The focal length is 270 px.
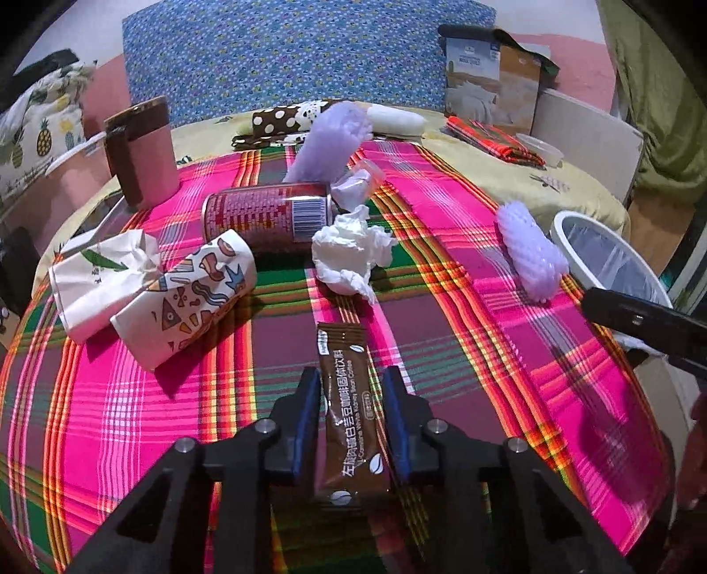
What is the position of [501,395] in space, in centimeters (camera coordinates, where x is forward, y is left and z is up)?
(12.1, -7.9, -4.7)

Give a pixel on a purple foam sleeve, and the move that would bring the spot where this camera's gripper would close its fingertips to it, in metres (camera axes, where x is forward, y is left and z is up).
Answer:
[530,252], offset (0.032, -0.130, 0.072)

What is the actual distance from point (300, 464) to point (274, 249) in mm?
132

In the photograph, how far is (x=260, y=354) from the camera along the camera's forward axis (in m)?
0.136

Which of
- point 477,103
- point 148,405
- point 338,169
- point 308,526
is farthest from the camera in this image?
point 477,103

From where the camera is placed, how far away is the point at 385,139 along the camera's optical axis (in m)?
0.604

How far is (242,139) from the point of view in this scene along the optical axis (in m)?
0.581

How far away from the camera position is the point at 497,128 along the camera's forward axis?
0.905m

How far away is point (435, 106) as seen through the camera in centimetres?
115.3

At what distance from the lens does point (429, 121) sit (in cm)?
97.4

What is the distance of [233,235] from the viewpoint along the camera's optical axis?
129 millimetres

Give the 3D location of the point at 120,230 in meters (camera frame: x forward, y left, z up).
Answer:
(0.224, 0.267, 0.086)

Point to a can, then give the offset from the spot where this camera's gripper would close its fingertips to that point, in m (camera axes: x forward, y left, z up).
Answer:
(269, 212), offset (0.023, 0.048, 0.090)

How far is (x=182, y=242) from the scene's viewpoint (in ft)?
0.667

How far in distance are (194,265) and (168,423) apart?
8.0cm

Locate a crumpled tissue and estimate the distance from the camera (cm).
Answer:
(349, 256), 14.4 cm

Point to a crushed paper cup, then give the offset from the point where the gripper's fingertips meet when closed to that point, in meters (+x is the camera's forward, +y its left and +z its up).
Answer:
[185, 300], offset (-0.021, 0.076, 0.036)

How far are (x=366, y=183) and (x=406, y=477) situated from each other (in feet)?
0.694

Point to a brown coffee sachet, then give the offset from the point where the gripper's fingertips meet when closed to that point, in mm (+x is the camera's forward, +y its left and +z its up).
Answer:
(349, 398), offset (-18, 0, -5)

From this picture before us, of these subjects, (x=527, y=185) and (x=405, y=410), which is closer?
(x=405, y=410)

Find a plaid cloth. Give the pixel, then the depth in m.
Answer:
(464, 336), 0.147 m

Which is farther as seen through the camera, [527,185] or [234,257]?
[527,185]

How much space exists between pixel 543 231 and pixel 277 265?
69.1cm
